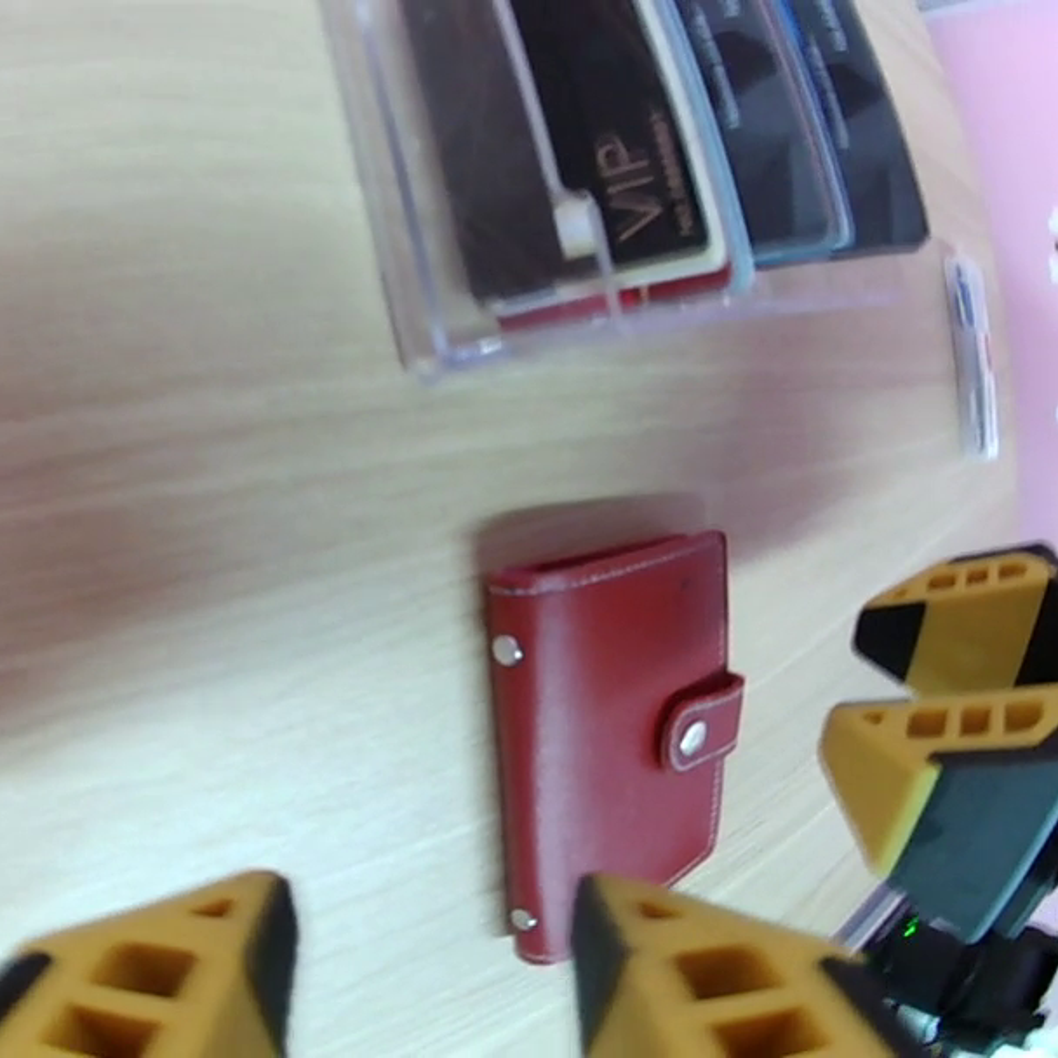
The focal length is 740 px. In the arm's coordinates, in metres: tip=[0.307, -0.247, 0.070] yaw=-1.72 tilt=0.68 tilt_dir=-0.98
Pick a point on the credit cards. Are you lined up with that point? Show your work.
Credit cards: at (627, 155)
Going straight down, the gripper lands at: (279, 766)
Offset right in the image ≈ 0.047 m
Offset up in the image ≈ 0.119 m
Image right, in the arm's axes = (cos(yaw), sin(yaw)) = (cos(-1.72), sin(-1.72)) = (-0.149, -0.989)
Image up, in the arm's axes = (-sin(yaw), cos(yaw)) = (0.989, -0.149)
Move = offset right × image right + offset up × image up = 0.047 × (-0.149, -0.989) + 0.119 × (0.989, -0.149) = (0.111, -0.064) m
New position = tip + move = (0.307, -0.247) + (0.111, -0.064) = (0.418, -0.311) m
Distance to move = √(0.111² + (-0.064)²) = 0.128 m
Lined up (within 0.02 m)? 0.128 ≥ 0.02, so no
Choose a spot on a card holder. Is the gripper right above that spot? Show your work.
Card holder: at (611, 740)
Going straight down, the gripper lands at: (279, 766)
Offset right in the image ≈ 0.077 m
Offset up in the image ≈ -0.003 m
Image right, in the arm's axes = (cos(yaw), sin(yaw)) = (cos(-1.72), sin(-1.72)) = (-0.149, -0.989)
Image up, in the arm's axes = (-sin(yaw), cos(yaw)) = (0.989, -0.149)
Move = offset right × image right + offset up × image up = 0.077 × (-0.149, -0.989) + (-0.003) × (0.989, -0.149) = (-0.014, -0.076) m
New position = tip + move = (0.307, -0.247) + (-0.014, -0.076) = (0.293, -0.323) m
Distance to move = √((-0.014)² + (-0.076)²) = 0.077 m
Lined up (within 0.02 m)? 0.077 ≥ 0.02, so no
